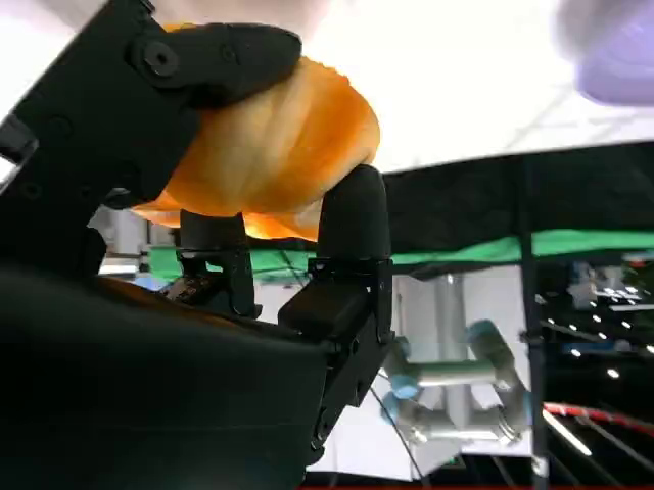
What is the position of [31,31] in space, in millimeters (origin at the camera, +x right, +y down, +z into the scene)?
(-135, -99, 180)

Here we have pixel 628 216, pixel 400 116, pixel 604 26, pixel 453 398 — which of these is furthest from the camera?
pixel 453 398

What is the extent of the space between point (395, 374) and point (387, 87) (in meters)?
1.081

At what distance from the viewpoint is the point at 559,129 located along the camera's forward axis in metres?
0.364

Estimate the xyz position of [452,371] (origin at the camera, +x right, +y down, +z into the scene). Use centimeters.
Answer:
(38.6, 38.1, 124.0)

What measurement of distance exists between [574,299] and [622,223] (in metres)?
4.742

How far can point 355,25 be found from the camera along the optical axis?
0.601 ft

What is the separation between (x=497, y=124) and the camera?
33.6cm

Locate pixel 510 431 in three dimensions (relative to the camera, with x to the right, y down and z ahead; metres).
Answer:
(0.691, 0.693, 1.501)

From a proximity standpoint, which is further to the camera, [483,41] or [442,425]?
[442,425]

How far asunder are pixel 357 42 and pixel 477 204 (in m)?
0.628

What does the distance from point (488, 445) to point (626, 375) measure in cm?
410.4

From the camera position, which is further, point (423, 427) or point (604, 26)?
point (423, 427)

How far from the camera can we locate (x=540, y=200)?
743 millimetres

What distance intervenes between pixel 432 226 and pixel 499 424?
113.7cm

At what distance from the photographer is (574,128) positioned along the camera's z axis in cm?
36.5

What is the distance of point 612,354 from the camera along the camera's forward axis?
182.76 inches

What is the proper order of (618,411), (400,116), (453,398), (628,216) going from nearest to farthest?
(400,116) < (628,216) < (453,398) < (618,411)

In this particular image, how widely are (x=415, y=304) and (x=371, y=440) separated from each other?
2.539 ft

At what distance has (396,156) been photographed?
414mm

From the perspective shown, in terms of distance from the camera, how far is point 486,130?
349mm

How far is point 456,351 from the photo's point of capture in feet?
5.198

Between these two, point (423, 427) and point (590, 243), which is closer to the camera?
point (590, 243)
